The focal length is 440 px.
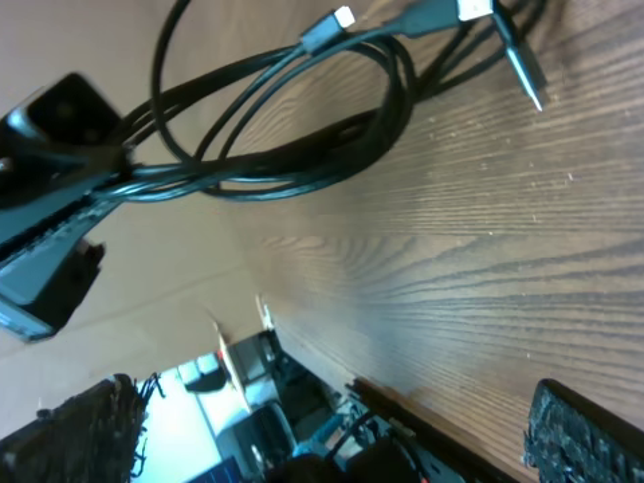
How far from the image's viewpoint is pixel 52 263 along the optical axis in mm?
187

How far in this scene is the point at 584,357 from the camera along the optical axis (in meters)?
0.23

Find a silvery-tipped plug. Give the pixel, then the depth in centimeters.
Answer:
(523, 67), 19.8 centimeters

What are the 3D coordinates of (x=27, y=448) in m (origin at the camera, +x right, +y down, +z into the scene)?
(-0.041, 0.029, 0.063)

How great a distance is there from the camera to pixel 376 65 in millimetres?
305

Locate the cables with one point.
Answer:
[293,128]

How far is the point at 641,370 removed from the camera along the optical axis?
0.20 meters

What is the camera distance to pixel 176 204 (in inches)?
35.14

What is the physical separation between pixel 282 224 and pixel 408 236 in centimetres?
31.9

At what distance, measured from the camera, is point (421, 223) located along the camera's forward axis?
0.33 metres

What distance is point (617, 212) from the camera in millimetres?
187

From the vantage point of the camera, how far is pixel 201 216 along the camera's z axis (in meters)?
0.91

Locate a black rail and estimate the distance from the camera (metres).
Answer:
[439, 430], 0.425 metres

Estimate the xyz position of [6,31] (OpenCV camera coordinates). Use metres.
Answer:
(-0.538, -0.359, 0.761)

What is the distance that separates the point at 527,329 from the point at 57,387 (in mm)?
839

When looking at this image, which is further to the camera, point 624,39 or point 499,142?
point 499,142

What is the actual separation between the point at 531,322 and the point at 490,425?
0.418 ft

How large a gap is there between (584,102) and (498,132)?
5.1 centimetres

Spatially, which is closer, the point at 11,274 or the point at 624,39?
the point at 624,39

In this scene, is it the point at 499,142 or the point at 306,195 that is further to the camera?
the point at 306,195
